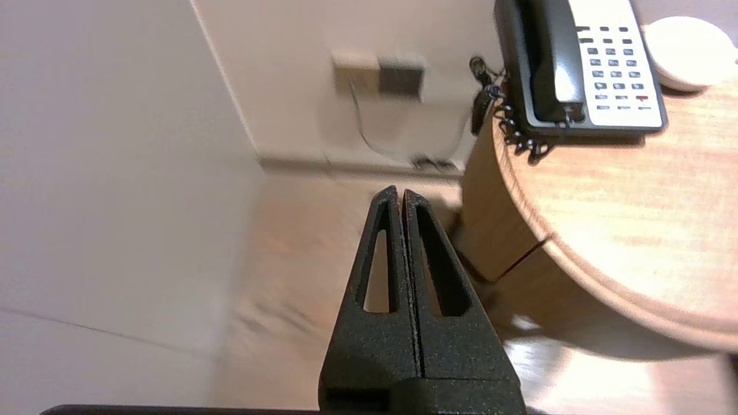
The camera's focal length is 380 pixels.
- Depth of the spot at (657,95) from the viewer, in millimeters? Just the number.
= 381
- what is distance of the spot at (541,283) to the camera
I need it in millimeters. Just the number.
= 390
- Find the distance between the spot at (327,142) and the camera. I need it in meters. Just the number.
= 1.002
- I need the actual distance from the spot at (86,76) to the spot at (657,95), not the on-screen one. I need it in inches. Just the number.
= 24.8
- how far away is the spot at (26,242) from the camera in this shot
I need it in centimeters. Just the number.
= 37.0
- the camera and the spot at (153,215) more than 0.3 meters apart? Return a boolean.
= True
